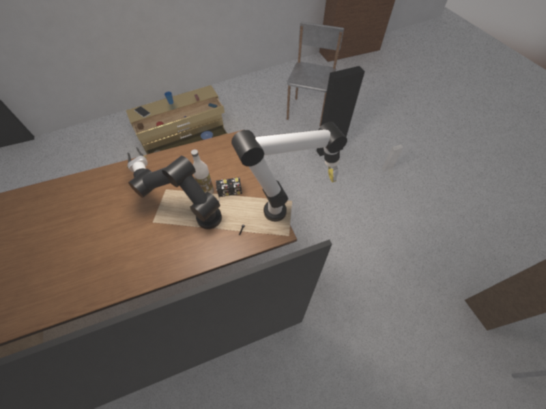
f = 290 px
Say how much deeper the spot at pixel (x=514, y=296) sits than the box at (x=228, y=187). Behind the box at (x=228, y=187), at a greater camera distance, sits the spot at pixel (x=514, y=296), by 0.24 metres.
Say how much deeper the spot at pixel (x=308, y=240) sits than the spot at pixel (x=208, y=175). Behind the spot at pixel (x=208, y=175), at a greater camera distance, sits the spot at pixel (x=308, y=240), by 0.97 metres.
I'd like the distance from the camera to the bottle at (x=202, y=173). The image puts the bottle at (x=202, y=173) at a depth of 1.39 metres.
Compute the norm of the vector from the box at (x=228, y=187) to the spot at pixel (x=267, y=146). The 3D distance between the box at (x=228, y=187) and the spot at pixel (x=267, y=146) comes to 0.51 metres.
Is distance camera to the spot at pixel (x=267, y=146) smaller than 0.8 metres? Answer yes or no. No
How far away from the viewer does the spot at pixel (x=239, y=234) sit? From where the picture was taken, the spot at pixel (x=239, y=234) is about 1.40 metres away.
